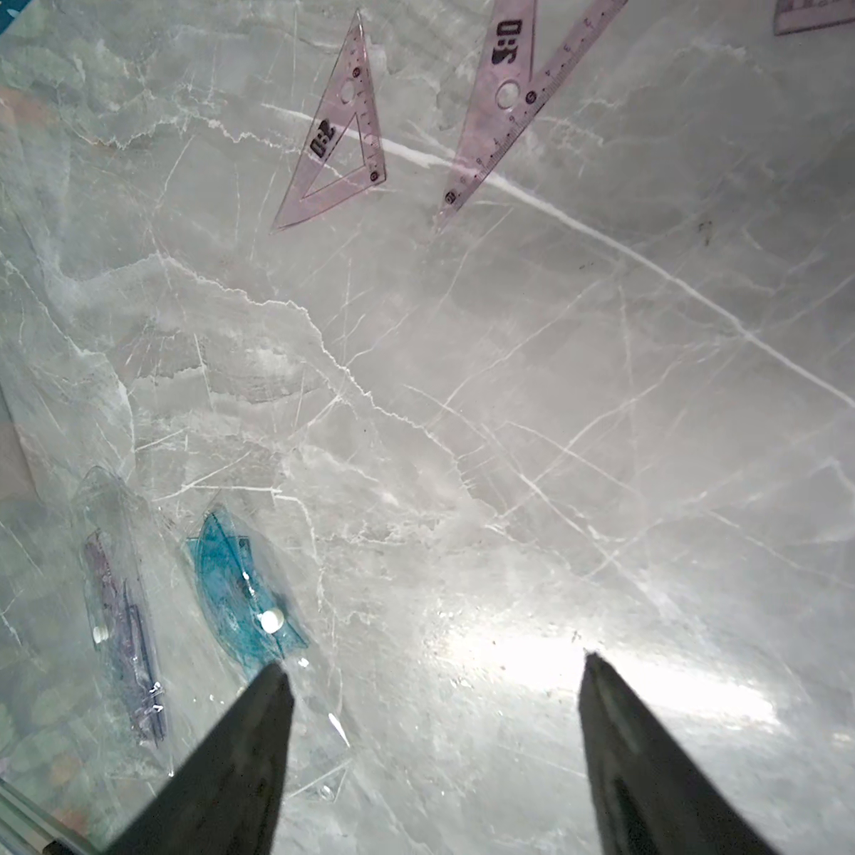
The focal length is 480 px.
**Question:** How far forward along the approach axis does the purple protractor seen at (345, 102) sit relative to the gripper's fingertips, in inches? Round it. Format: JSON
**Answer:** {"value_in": 9}

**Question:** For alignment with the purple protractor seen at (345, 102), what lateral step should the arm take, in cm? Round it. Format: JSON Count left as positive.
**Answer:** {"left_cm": 4}

